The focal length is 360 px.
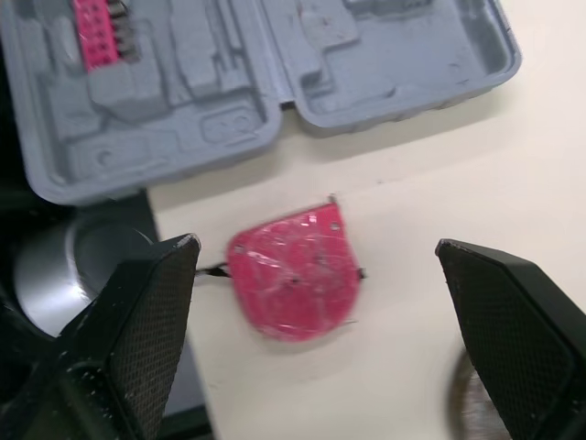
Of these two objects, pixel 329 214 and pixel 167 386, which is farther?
pixel 329 214

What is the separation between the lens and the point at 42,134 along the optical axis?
0.543 ft

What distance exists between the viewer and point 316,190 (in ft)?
0.608

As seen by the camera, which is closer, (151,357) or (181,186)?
(151,357)

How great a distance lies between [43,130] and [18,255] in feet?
0.360

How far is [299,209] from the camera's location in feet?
0.604

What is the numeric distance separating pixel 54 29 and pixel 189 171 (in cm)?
10.3

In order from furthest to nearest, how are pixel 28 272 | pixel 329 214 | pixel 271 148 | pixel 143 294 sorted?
pixel 28 272, pixel 271 148, pixel 329 214, pixel 143 294

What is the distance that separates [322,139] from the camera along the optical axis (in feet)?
0.621

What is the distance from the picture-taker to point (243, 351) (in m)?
0.175

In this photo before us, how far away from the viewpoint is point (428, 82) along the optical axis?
0.189 metres

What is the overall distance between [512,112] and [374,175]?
8.6 cm

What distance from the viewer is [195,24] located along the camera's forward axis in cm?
17.8

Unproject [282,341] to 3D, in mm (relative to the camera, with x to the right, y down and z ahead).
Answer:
(-5, 58, 177)

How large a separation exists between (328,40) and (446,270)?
143 mm

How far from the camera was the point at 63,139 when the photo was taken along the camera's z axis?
0.575 ft

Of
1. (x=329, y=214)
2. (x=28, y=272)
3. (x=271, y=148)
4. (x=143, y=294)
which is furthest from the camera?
(x=28, y=272)

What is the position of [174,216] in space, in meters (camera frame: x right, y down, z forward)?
(-0.060, -0.004, 0.181)

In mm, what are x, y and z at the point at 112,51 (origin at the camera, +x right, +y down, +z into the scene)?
(-89, -85, 175)

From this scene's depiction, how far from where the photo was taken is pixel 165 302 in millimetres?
75

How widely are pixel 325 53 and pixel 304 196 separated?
0.253 feet

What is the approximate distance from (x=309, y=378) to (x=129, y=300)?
5.16 inches

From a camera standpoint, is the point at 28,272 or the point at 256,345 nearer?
the point at 256,345
